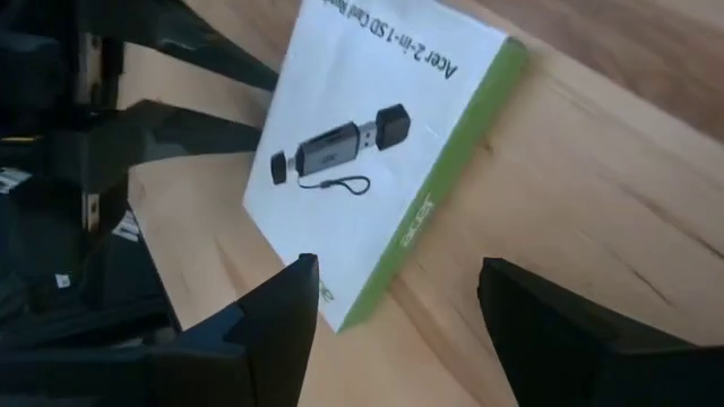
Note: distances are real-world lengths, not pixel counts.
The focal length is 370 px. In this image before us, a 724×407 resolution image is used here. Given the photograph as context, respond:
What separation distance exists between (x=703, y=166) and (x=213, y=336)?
10.6 cm

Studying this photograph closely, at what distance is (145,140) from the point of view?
0.141 meters

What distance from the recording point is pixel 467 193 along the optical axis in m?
0.120

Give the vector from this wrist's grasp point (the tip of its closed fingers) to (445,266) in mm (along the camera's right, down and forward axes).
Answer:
(17, 3, 19)

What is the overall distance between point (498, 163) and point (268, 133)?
0.101m

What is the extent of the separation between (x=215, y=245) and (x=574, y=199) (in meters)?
0.235

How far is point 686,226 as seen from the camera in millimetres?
83

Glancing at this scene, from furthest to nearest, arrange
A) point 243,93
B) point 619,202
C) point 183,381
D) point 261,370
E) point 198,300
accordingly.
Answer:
point 198,300 > point 243,93 > point 619,202 > point 261,370 > point 183,381

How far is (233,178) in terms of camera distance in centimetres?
23.6

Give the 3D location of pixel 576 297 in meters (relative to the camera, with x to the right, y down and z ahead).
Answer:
(0.043, 0.019, 0.075)

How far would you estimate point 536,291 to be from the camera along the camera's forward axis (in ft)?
0.256

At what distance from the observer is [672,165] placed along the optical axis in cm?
8.3

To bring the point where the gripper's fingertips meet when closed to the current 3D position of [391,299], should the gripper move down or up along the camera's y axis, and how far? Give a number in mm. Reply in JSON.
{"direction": "down", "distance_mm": 19}

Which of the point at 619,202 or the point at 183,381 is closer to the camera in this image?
the point at 183,381

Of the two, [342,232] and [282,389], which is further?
[342,232]

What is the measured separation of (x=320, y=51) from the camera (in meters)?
0.139

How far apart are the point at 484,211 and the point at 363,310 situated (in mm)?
63

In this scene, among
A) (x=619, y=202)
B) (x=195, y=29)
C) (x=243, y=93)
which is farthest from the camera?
(x=243, y=93)

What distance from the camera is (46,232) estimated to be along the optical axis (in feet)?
0.472

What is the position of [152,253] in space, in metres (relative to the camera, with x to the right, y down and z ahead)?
(-0.228, 0.052, 0.386)

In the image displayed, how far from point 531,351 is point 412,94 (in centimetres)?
7.7

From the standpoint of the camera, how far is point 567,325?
6.5 centimetres

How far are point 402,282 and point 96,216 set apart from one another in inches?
5.04

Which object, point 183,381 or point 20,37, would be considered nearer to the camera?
point 183,381

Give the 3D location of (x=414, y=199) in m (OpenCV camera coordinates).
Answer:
(0.015, -0.002, 0.117)

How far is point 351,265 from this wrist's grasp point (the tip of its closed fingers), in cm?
3.2

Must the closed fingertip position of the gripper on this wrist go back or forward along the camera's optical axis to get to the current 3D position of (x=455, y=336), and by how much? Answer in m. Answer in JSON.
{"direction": "forward", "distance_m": 0.019}
